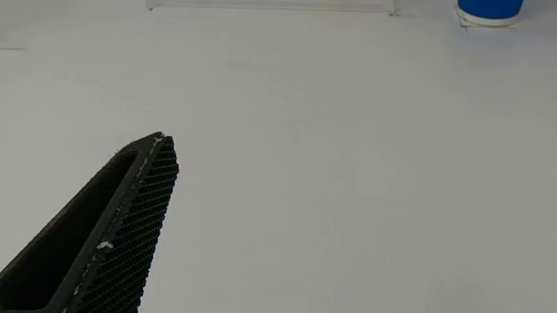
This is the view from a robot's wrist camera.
Between the surface at x=208, y=90 and the surface at x=182, y=146, the greater distance from the camera belongs to the surface at x=208, y=90.
Between the surface at x=73, y=67 and the surface at x=489, y=110, the greater distance from the camera belongs to the surface at x=73, y=67.
Between the surface at x=293, y=223 and the surface at x=7, y=4, the greater distance from the camera belongs to the surface at x=7, y=4.
Measured from the camera, the surface at x=4, y=26 is 506 millimeters away.
